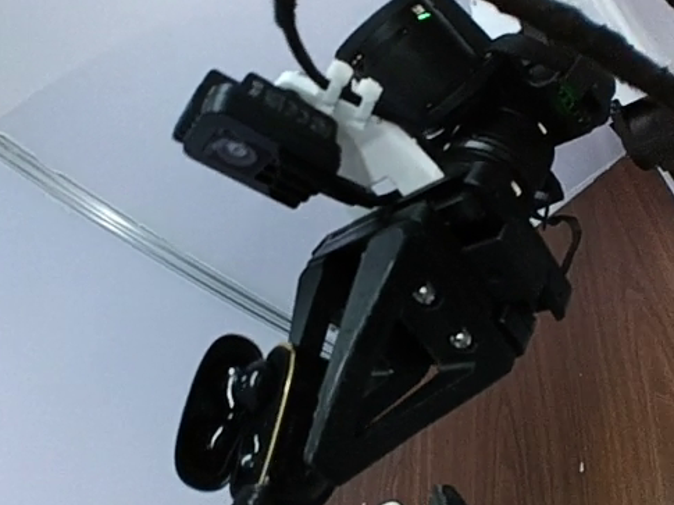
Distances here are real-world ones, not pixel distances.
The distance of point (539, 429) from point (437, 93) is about 15.1 inches.
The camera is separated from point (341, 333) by 5.6 inches.
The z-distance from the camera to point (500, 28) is 10.5 inches.
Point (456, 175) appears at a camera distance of 6.0 inches.
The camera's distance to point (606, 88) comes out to 8.7 inches.
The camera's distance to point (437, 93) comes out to 8.1 inches.
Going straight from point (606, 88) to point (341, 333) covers 8.1 inches.
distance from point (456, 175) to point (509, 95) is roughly 4.2 inches
